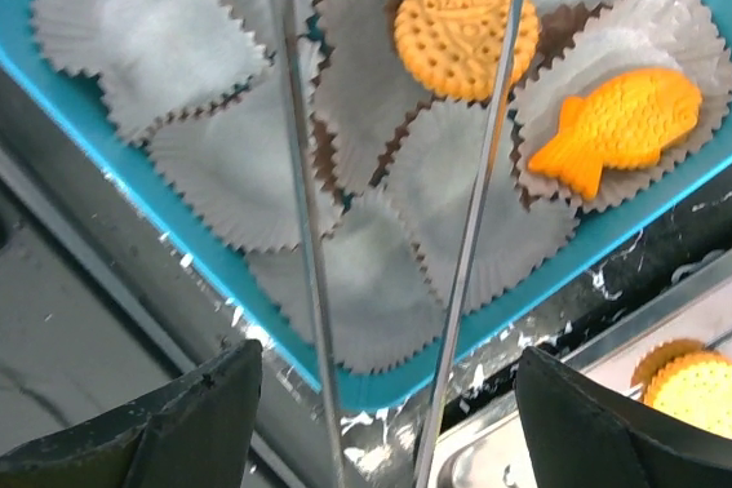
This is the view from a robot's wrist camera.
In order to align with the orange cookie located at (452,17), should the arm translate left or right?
right

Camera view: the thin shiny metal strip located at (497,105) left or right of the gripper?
right

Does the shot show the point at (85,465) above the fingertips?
no

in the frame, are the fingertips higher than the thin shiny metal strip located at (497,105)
no

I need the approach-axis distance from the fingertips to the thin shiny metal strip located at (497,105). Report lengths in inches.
2.8

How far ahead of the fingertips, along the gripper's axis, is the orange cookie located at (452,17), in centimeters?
9.6

